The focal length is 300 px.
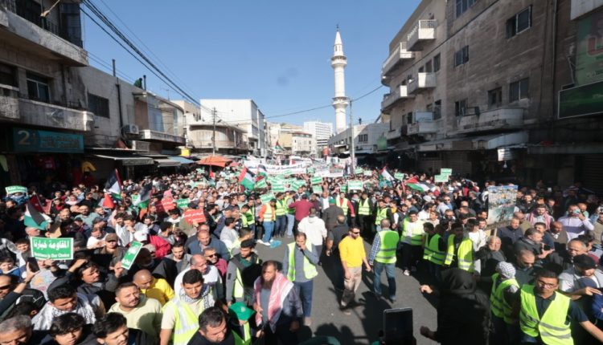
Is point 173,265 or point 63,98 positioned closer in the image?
point 173,265

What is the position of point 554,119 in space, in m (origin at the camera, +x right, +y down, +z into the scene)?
(11.08, -2.31, 12.95)

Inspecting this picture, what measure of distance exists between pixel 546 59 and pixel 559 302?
14.5m

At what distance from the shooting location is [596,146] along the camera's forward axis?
9.77 meters

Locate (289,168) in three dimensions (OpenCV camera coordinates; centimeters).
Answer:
(-63, -18, 1498)

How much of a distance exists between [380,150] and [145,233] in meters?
31.1

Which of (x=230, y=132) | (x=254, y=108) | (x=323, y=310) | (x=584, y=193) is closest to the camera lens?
(x=323, y=310)

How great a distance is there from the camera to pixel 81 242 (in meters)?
5.16

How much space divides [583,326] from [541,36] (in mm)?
15121

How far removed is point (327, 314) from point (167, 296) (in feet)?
8.84

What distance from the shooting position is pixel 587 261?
11.5 feet

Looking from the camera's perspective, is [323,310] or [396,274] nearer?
[323,310]

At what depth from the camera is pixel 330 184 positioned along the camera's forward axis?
48.0 feet

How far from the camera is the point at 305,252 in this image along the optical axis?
4.58m

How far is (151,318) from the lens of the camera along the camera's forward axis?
318 cm

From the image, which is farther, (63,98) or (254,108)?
(254,108)

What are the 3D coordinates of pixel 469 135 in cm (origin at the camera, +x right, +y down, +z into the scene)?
(1096, -243, 1923)

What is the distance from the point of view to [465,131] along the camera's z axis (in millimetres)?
18219

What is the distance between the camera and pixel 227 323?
2.98m

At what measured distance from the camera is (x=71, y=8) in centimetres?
1577

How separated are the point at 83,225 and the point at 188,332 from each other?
531 cm

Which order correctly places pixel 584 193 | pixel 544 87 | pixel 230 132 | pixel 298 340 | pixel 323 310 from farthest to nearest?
pixel 230 132
pixel 544 87
pixel 584 193
pixel 323 310
pixel 298 340

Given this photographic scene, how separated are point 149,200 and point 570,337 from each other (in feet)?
32.2
